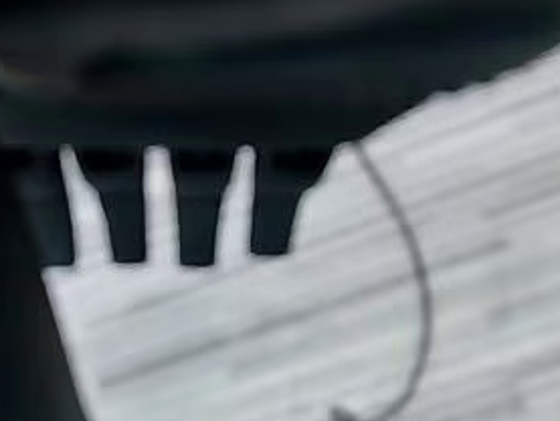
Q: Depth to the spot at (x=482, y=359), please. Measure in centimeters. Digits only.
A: 62.8
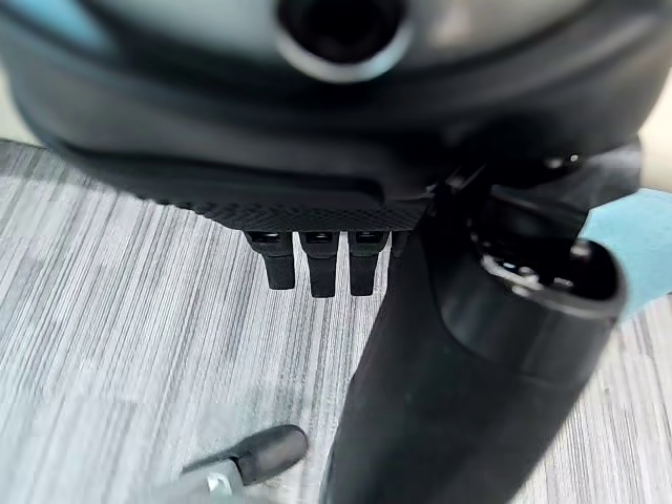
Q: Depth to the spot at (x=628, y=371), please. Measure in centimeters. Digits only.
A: 74.3
